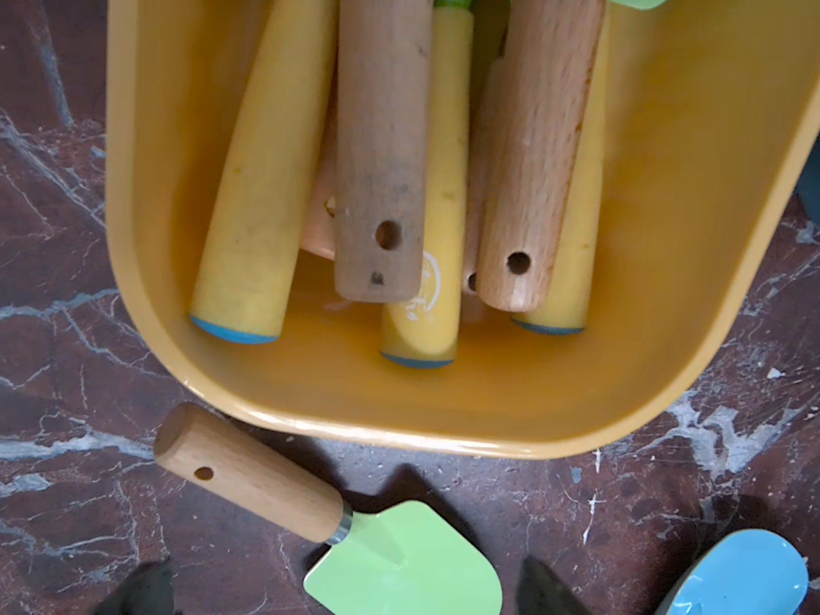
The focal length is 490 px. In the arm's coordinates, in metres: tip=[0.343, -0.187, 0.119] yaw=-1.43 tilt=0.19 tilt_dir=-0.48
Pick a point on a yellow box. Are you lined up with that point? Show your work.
Yellow box: pixel (703, 253)
Spot straight below the gripper: (311, 356)
Gap right in the picture: about 0.111 m
Gap up in the picture: about 0.048 m
Picture right, in the arm's axes = (cos(yaw), sin(yaw)) = (cos(-1.43), sin(-1.43)) = (0.140, -0.990)
Picture up, in the arm's axes = (-sin(yaw), cos(yaw)) = (0.990, 0.140)
Move = gap right * picture right + gap up * picture up = 0.111 * (0.140, -0.990) + 0.048 * (0.990, 0.140) = (0.063, -0.103) m
Goal = tip + move = (0.343, -0.187) + (0.063, -0.103) = (0.406, -0.290) m
Distance to move = sqrt(0.063^2 + (-0.103)^2) = 0.121 m
Lined up (within 0.02 m)? 0.121 >= 0.02, so no
